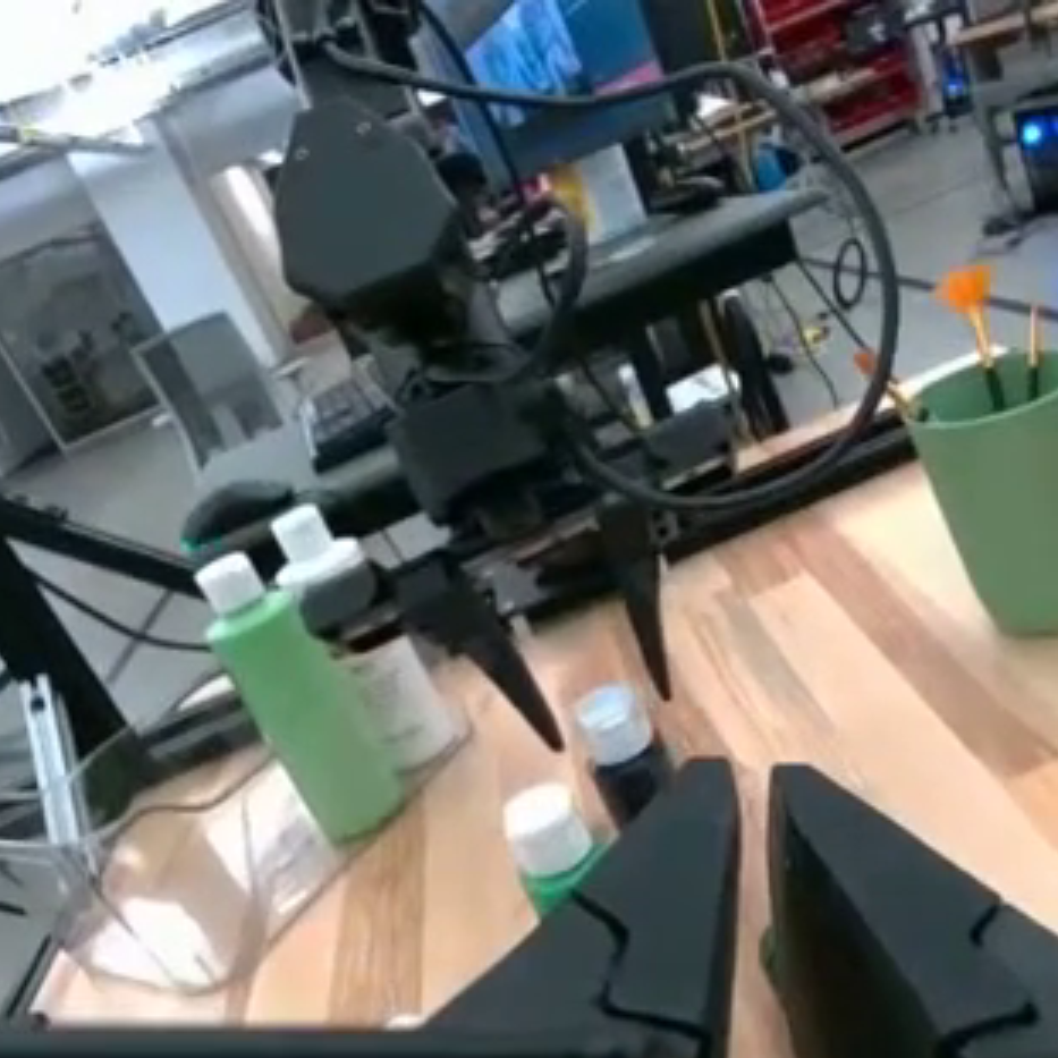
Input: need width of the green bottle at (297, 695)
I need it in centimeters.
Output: 5 cm
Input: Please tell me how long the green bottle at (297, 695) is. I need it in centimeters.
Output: 17 cm
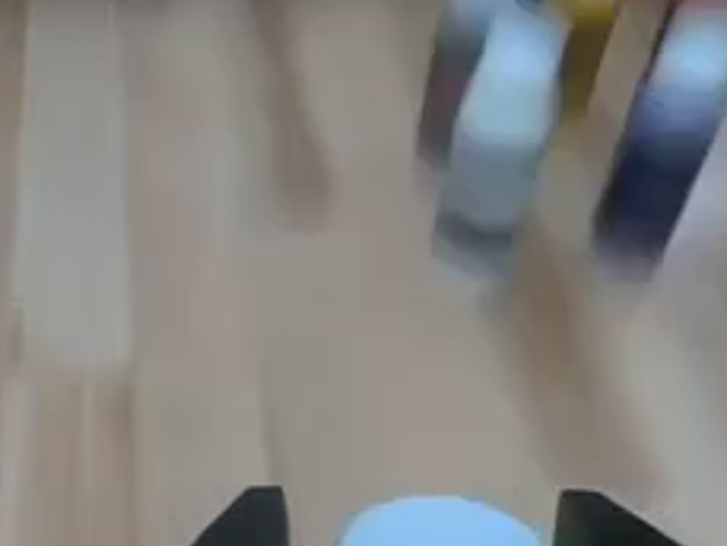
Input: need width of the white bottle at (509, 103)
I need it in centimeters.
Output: 3 cm
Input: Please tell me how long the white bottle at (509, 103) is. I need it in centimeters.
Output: 9 cm
